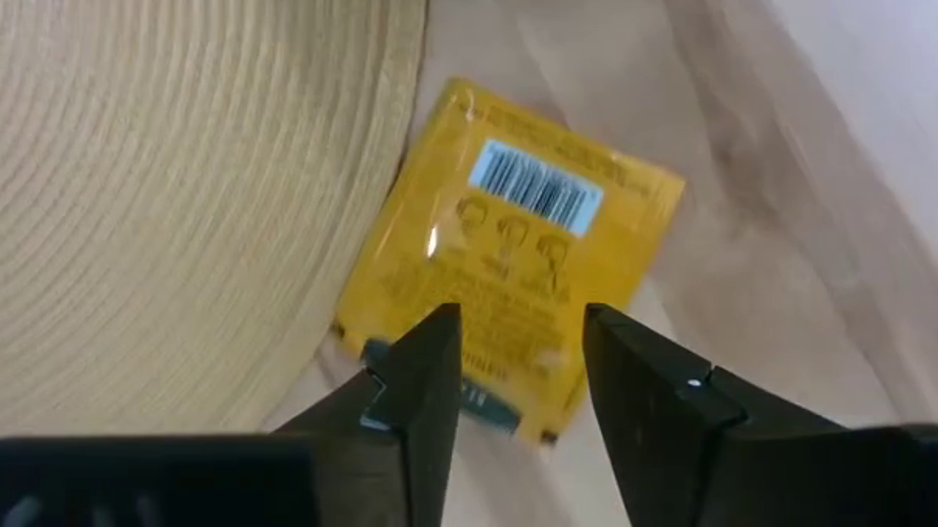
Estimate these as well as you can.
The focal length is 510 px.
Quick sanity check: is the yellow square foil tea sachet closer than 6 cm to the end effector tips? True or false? True.
